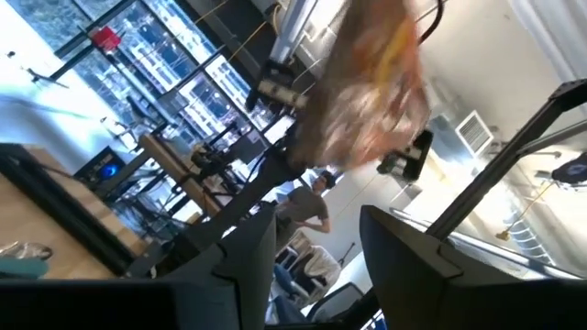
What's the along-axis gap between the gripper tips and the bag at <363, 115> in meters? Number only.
0.021
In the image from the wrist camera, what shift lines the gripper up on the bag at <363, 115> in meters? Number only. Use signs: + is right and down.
0.017, -0.035
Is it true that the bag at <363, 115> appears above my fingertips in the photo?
yes
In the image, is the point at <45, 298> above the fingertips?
no
